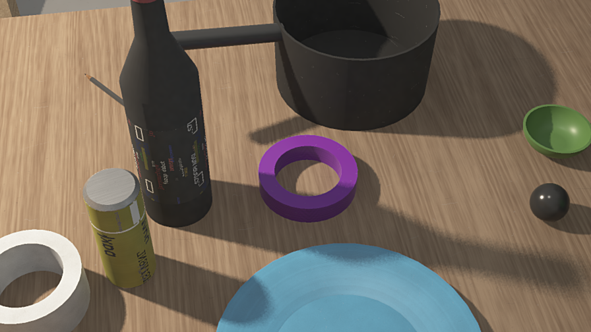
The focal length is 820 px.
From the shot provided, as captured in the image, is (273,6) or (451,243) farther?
(273,6)

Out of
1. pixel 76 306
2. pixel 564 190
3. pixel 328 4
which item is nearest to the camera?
pixel 76 306

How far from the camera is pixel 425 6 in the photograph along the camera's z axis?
40.44 inches

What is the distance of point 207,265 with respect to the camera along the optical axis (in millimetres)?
868

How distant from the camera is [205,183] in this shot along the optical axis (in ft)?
2.893

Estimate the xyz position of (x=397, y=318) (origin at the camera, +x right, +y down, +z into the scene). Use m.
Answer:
(0.102, 0.152, 0.821)

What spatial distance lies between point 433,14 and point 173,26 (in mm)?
363

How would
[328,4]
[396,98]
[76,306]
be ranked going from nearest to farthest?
[76,306] < [396,98] < [328,4]

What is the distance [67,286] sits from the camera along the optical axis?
0.792 m

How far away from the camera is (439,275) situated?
2.825 feet

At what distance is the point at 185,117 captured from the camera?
0.790m

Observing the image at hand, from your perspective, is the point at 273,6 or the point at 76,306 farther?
the point at 273,6

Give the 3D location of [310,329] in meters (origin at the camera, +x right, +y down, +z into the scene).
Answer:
(0.015, 0.162, 0.812)

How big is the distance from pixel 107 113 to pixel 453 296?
479 mm

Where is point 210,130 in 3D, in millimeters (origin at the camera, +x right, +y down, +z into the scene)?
(-104, -43, 1001)

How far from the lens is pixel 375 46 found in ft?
3.621

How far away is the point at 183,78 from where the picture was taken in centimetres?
76.7

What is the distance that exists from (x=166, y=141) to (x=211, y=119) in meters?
0.217

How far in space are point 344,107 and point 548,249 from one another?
281mm

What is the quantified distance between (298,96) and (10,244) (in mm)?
374

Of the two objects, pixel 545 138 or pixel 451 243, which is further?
pixel 545 138

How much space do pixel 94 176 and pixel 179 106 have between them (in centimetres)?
10.3

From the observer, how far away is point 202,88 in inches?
41.42
